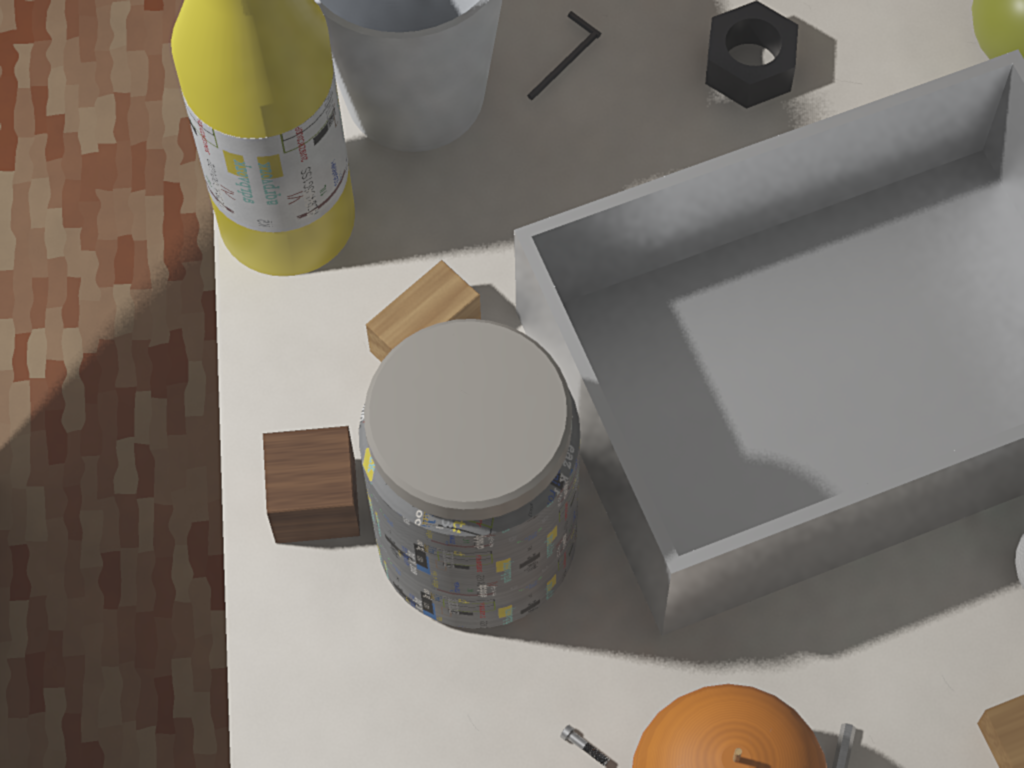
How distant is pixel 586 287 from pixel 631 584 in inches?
5.18

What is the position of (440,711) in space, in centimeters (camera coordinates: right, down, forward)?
(-2.8, 12.9, 90.1)

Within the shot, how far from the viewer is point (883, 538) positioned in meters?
0.91

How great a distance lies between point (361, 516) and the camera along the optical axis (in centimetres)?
93.6

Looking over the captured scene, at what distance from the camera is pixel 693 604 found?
892 mm

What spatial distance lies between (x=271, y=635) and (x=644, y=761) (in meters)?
0.17

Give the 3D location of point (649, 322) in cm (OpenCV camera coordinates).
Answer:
(5.8, -2.6, 96.8)

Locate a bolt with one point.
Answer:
[583, 745]

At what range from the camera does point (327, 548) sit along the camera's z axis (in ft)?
3.05

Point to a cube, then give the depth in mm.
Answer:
(311, 484), 905 mm

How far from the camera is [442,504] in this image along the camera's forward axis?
0.80 meters

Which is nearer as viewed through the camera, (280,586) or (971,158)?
(280,586)

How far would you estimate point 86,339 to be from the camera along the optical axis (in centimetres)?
166.7

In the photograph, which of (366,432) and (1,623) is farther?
(1,623)

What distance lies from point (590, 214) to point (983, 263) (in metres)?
0.18

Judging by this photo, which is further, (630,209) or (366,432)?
(630,209)

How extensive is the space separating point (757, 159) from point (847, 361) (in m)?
0.10

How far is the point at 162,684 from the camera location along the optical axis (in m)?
1.56

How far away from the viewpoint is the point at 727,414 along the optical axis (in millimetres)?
950
